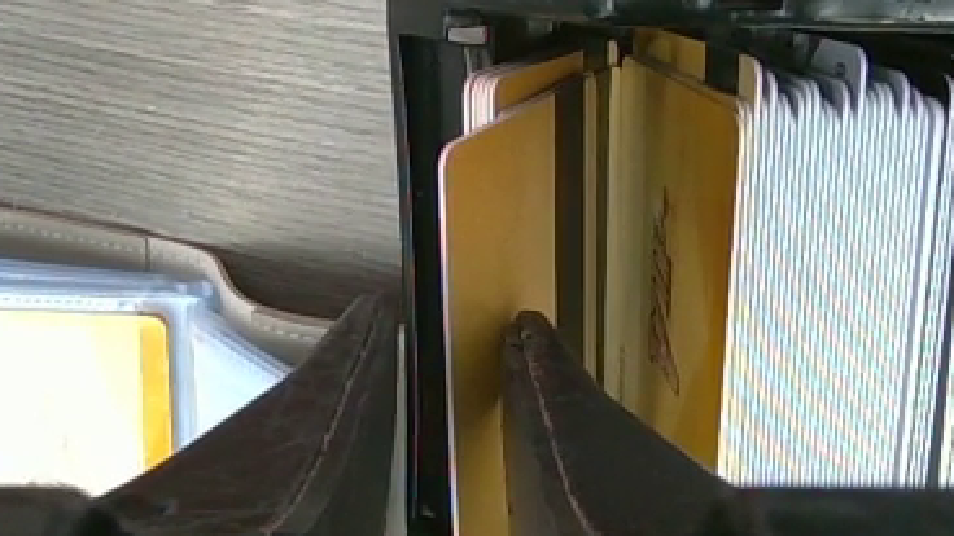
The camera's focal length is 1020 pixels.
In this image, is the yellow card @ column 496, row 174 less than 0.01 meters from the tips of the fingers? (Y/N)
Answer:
N
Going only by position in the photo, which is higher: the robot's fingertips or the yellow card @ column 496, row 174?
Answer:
the yellow card @ column 496, row 174
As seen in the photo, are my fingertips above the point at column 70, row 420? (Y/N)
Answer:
Y
